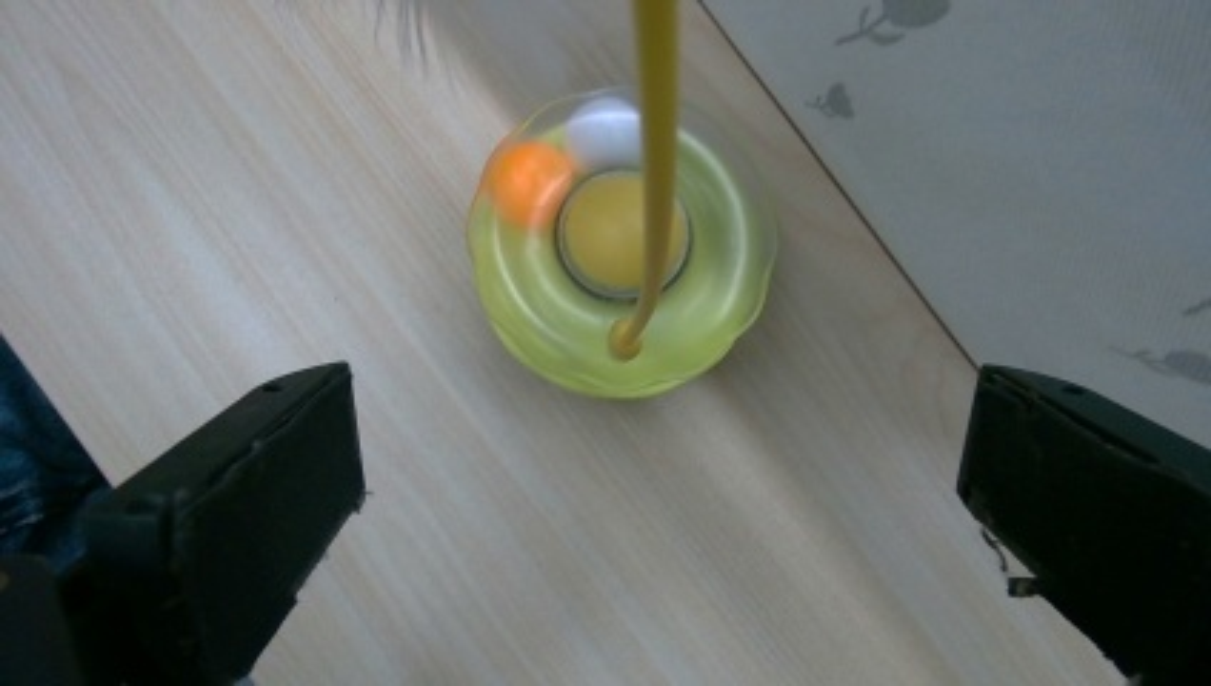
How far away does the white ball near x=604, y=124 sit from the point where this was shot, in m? 0.177 metres
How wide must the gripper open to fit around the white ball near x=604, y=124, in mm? 21 millimetres
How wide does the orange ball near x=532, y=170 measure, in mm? 24 millimetres
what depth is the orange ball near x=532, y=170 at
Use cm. 17.6 centimetres
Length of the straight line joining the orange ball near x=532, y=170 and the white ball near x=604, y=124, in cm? 2.4 centimetres
